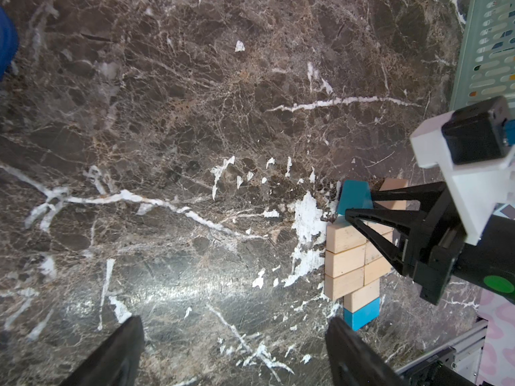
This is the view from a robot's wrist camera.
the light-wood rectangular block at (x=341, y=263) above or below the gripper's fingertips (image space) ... above
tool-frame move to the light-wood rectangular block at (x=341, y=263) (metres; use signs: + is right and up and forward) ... [0.13, -0.10, 0.16]
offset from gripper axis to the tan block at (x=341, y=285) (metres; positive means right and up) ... [0.14, -0.13]
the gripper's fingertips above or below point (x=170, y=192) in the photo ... below
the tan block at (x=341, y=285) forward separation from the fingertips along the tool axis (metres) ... 0.15
